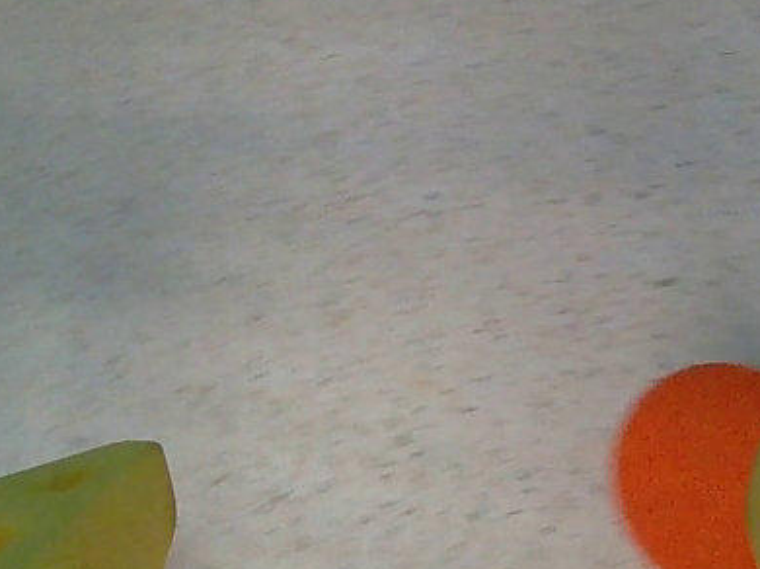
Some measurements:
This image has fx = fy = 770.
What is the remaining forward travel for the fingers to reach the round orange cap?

Close to 5.5 cm.

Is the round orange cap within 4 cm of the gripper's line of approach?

no

